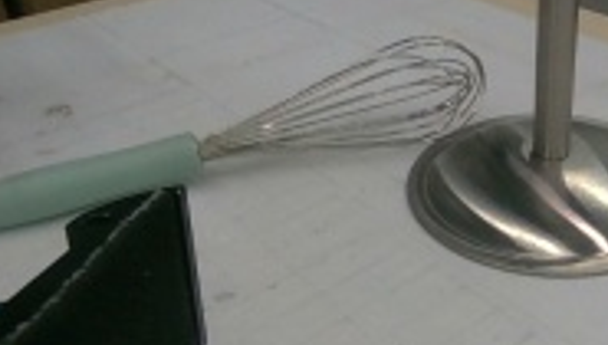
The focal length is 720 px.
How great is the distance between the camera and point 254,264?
0.34m

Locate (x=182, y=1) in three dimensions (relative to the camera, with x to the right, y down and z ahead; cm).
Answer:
(-10.4, -15.2, 67.6)

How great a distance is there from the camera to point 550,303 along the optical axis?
0.925 ft

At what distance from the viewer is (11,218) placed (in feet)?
1.26

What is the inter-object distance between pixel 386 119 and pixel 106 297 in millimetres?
371

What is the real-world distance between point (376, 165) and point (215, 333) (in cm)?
13.8

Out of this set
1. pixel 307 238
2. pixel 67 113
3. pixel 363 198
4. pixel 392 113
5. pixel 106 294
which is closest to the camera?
pixel 106 294

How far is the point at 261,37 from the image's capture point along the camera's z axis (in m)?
0.58

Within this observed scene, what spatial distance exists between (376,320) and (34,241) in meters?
0.18

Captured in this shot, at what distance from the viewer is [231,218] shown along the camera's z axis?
14.57 inches

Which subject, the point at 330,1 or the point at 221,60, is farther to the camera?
the point at 330,1

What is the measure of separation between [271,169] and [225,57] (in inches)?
6.87

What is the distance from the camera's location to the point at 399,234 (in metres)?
0.34

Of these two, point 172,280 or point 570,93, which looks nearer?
point 172,280

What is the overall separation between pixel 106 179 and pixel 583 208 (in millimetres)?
239

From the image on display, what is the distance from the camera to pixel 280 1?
2.135 feet

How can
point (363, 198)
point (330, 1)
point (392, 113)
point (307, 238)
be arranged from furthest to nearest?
1. point (330, 1)
2. point (392, 113)
3. point (363, 198)
4. point (307, 238)

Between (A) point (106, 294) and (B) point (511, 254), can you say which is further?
(B) point (511, 254)

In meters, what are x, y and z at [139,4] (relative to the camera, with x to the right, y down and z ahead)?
(-0.141, -0.149, 0.681)

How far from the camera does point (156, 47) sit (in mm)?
587

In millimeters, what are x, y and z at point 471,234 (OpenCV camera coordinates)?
(77, 29, 323)

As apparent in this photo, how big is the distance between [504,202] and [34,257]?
0.22m

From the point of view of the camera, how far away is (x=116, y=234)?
0.259 feet
